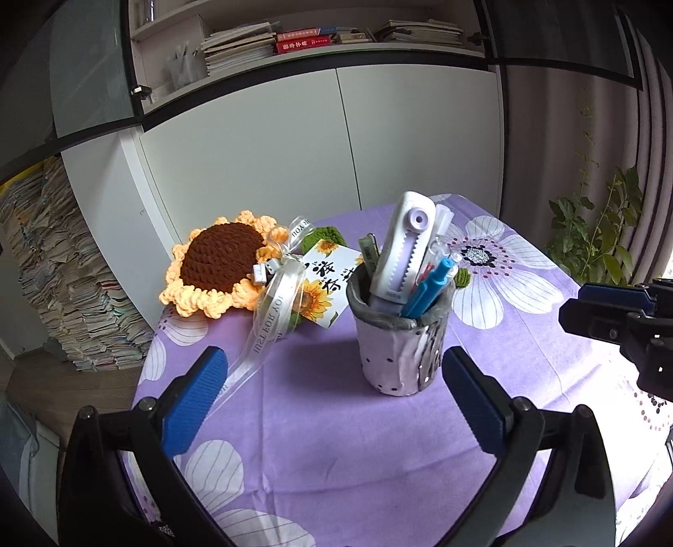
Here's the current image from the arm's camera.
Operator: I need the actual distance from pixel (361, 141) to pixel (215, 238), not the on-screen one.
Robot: 18.2 inches or so.
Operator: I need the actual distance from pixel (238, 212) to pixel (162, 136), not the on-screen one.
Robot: 11.8 inches or so.
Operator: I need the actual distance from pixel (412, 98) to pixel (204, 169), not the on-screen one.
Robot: 22.2 inches or so.
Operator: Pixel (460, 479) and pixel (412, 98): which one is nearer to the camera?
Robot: Closer: pixel (460, 479)
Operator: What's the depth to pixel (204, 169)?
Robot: The camera is 21.4 inches from pixel (204, 169).
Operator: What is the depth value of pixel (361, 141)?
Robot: That's 23.4 inches.
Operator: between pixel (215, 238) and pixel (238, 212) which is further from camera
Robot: Pixel (238, 212) is further away.
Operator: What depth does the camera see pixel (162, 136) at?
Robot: The camera is 18.2 inches from pixel (162, 136).
